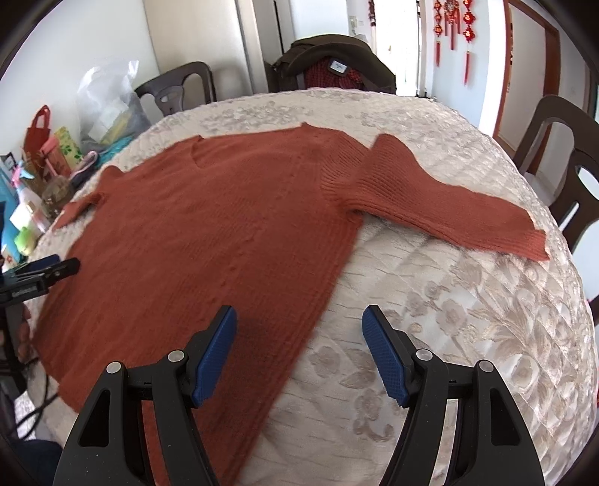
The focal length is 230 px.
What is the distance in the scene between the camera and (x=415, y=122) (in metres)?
0.312

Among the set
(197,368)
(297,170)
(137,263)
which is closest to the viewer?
(197,368)

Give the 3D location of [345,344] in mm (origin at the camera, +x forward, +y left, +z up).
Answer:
(117, -26, -51)

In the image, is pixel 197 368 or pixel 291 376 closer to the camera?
pixel 197 368

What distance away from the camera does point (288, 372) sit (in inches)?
4.26

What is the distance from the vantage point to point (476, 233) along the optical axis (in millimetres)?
146

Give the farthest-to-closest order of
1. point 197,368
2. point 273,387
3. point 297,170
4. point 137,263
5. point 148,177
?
point 148,177
point 297,170
point 137,263
point 273,387
point 197,368

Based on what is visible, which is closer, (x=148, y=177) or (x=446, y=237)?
(x=446, y=237)

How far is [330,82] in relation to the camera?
2.934 feet

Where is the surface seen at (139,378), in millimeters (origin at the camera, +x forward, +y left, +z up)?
(61, 58, -47)

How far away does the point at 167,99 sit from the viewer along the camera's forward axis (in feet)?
2.160

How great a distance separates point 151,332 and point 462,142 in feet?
1.467

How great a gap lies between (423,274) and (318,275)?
72mm

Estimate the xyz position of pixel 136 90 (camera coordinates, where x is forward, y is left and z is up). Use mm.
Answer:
(591, 659, 660)

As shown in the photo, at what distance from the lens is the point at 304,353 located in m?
0.116

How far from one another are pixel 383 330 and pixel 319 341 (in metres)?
0.041

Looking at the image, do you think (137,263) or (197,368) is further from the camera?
(137,263)

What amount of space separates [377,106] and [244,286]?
434 millimetres

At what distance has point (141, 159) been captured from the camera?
35.7 centimetres

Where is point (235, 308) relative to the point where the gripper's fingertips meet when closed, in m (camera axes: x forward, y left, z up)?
(0.002, 0.038, 0.003)

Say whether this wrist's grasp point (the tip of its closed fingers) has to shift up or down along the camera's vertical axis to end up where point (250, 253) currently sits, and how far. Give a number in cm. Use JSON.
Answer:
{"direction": "up", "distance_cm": 3.5}

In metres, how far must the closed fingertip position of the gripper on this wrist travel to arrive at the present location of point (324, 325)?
0.016

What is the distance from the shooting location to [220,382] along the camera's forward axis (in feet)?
0.336

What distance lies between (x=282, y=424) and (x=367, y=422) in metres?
0.043

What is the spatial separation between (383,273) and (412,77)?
389.6cm

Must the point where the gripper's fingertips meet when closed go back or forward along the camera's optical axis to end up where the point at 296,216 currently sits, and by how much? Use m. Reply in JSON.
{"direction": "forward", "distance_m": 0.043}

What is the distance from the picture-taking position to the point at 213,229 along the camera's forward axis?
0.176 meters
